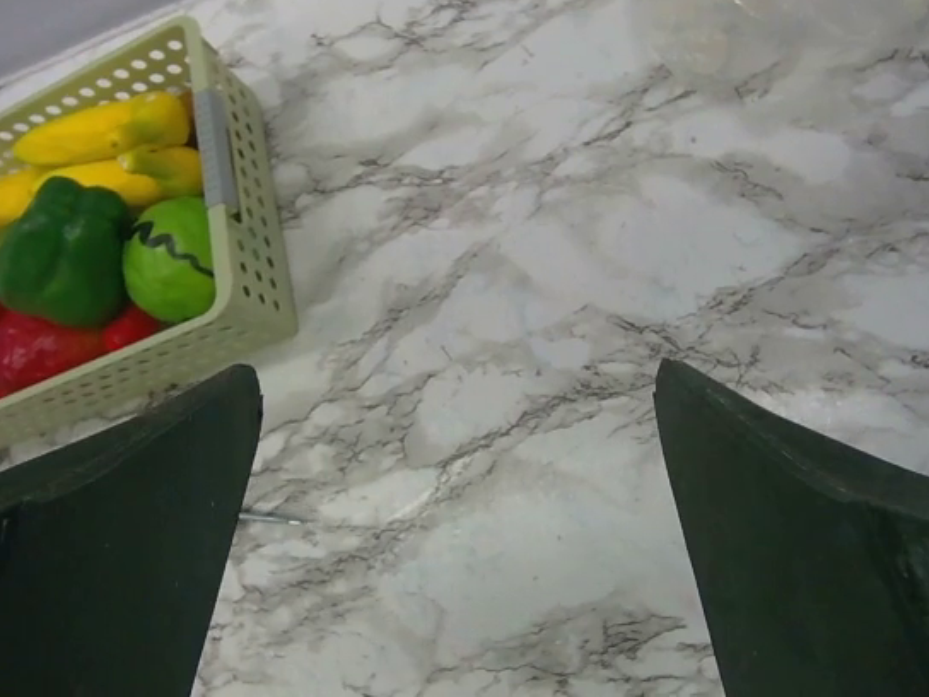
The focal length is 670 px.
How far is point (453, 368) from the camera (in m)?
0.391
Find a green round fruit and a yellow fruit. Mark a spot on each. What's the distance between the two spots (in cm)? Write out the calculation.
Green round fruit: pixel (168, 251), depth ≈ 37.5 cm
Yellow fruit: pixel (105, 132), depth ≈ 43.1 cm
Difference in the image plane ≈ 10.6 cm
Depth difference = 43.1 − 37.5 = 5.6 cm
Total distance = √(difference in the image plane² + depth difference²) = √(10.6² + 5.6²) = 12.0 cm
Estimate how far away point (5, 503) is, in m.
0.073
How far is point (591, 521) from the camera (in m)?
0.344
